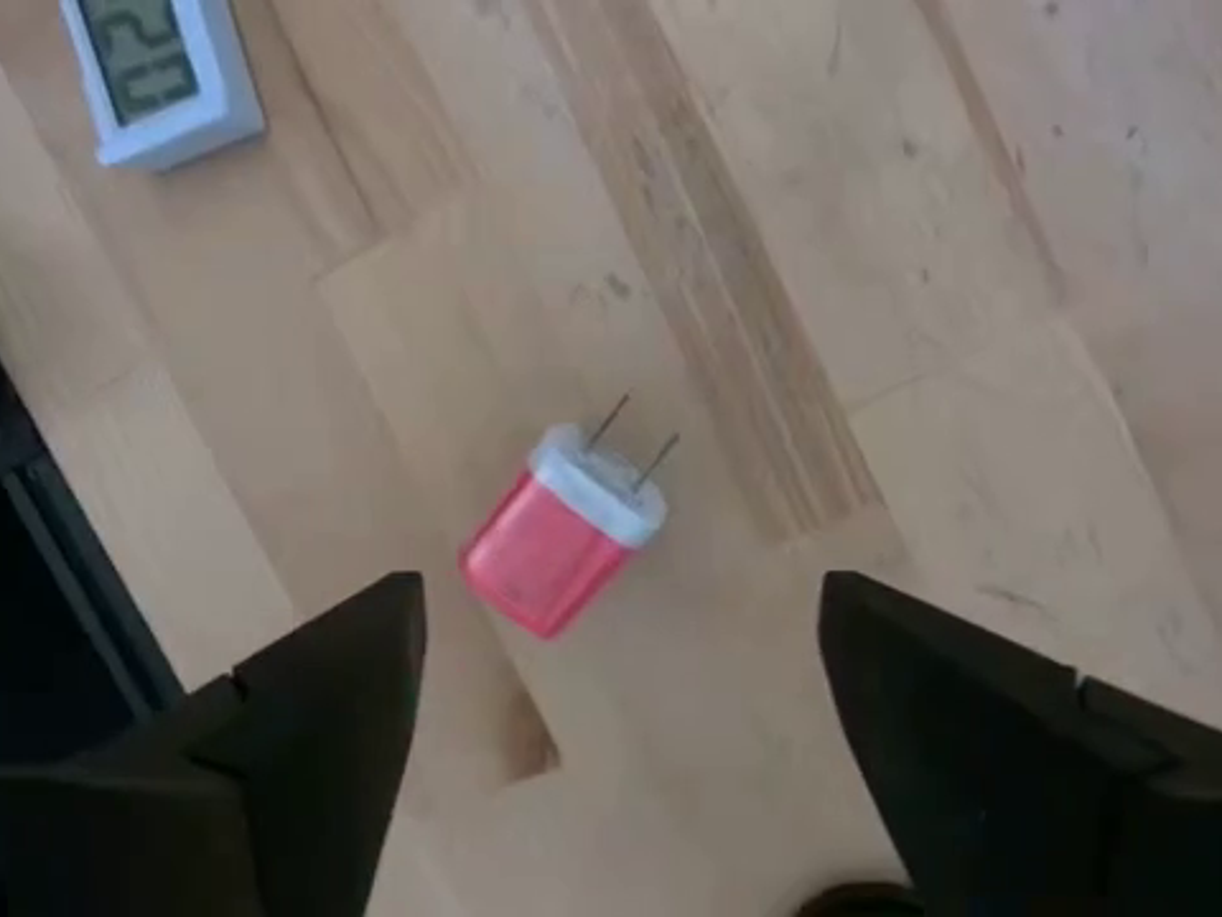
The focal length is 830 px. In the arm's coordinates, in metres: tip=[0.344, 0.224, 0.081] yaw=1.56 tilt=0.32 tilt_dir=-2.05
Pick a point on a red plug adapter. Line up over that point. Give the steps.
Red plug adapter: pixel (579, 513)
Going straight down, the gripper lands at: (689, 480)
Offset right in the image ≈ -0.018 m
Offset up in the image ≈ 0.000 m
Image right, in the arm's axes = (cos(yaw), sin(yaw)) = (cos(1.56), sin(1.56)) = (0.011, 1.000)
Image up, in the arm's axes = (-sin(yaw), cos(yaw)) = (-1.000, 0.011)
Move = offset right × image right + offset up × image up = -0.018 × (0.011, 1.000) + 0.000 × (-1.000, 0.011) = (0.000, -0.018) m
Goal = tip + move = (0.344, 0.224) + (0.000, -0.018) = (0.344, 0.206) m
Distance to move = √(0.000² + (-0.018)²) = 0.018 m
Lined up before moving (within 0.02 m)? 0.018 < 0.02, so yes
